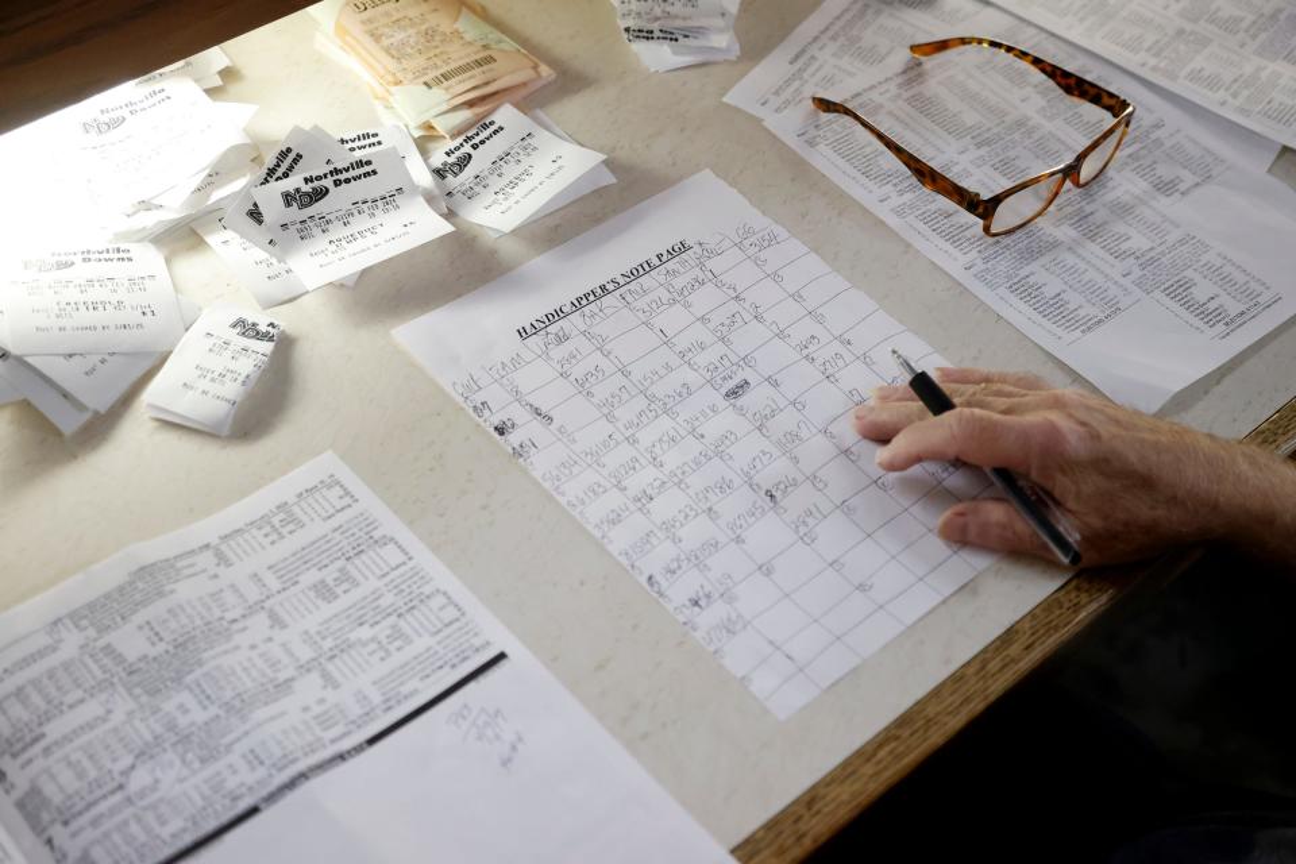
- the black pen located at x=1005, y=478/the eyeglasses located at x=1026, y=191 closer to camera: The black pen.
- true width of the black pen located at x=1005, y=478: 8 mm.
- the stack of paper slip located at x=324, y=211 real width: 117 mm.
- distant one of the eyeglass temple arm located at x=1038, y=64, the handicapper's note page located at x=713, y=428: The eyeglass temple arm.
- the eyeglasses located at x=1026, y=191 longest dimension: 170 mm.
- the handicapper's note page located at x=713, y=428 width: 174 mm.
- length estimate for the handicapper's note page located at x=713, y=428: 256 mm.
